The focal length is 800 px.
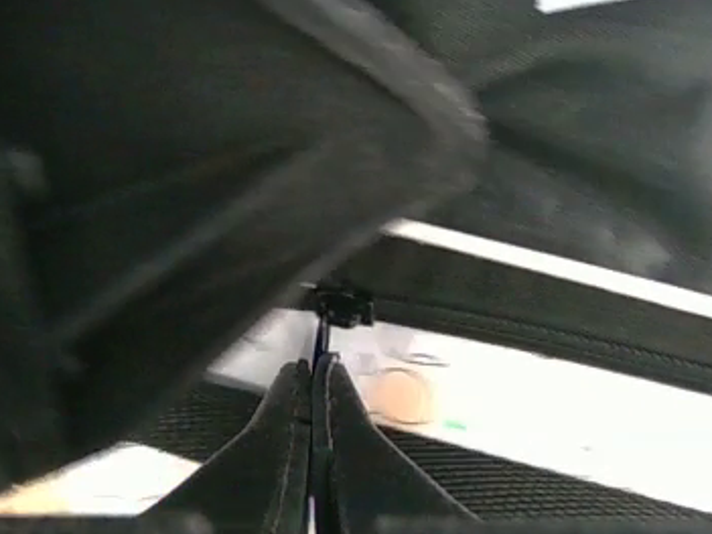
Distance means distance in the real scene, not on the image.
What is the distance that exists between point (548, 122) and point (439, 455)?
6.7 cm

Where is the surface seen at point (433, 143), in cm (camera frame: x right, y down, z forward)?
(1.0, -1.5, 10.0)

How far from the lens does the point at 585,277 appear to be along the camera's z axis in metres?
0.148

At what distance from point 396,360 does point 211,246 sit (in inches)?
3.02

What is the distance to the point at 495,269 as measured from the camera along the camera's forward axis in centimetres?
14.9

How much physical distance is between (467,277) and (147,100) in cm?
9.0

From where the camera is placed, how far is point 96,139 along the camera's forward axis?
0.071 m

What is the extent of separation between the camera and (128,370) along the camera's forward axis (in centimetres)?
8.8

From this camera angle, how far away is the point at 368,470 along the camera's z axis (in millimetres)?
92

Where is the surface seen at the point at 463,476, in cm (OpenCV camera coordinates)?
(2.1, 4.1, 15.7)

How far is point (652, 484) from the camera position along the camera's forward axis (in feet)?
0.512

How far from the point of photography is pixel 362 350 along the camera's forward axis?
158 mm

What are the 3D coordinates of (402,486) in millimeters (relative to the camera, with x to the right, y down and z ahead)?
(5, 24, 87)

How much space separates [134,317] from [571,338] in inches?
3.65

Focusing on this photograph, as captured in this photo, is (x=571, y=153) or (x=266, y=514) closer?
(x=266, y=514)

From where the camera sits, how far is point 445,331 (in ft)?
0.507

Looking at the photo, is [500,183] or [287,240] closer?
[287,240]

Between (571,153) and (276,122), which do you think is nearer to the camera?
(276,122)

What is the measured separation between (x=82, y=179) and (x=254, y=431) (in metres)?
0.046

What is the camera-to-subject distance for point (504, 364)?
0.154m

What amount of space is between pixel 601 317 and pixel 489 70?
1.96 inches
